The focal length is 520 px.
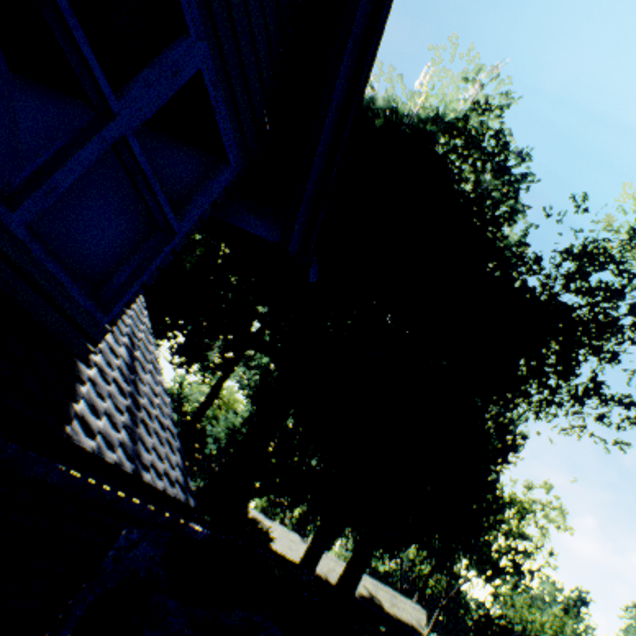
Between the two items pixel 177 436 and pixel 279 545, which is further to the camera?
pixel 279 545

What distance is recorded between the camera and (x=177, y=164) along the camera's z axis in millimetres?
4010

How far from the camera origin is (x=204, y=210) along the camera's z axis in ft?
12.2

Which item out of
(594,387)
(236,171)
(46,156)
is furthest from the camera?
(594,387)

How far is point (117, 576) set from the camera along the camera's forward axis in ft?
13.1

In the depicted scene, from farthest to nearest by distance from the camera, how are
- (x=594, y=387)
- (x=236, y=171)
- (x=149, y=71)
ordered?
(x=594, y=387), (x=236, y=171), (x=149, y=71)

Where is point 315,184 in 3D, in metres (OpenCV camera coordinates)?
(0.00, -0.99, 3.89)

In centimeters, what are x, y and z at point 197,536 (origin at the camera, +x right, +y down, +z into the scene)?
(-98, 182, 452)

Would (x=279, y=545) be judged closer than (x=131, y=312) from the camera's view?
No

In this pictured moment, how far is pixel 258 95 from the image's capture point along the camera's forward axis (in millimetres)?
3714

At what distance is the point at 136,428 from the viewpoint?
12.8 feet

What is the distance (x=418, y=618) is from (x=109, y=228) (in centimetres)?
5445

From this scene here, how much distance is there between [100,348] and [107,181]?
48.2 inches

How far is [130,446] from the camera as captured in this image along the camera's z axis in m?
3.61

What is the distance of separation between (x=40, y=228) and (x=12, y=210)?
1.44 m

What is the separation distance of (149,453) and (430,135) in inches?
950

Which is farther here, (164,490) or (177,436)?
(177,436)

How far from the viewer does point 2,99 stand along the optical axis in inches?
258

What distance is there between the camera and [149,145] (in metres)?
4.13

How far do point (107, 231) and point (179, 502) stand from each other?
2191 mm

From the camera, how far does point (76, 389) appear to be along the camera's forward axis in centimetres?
307

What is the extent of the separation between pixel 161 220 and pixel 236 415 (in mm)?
44369

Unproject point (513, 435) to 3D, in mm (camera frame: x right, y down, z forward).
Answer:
(14746, 8760, 38004)
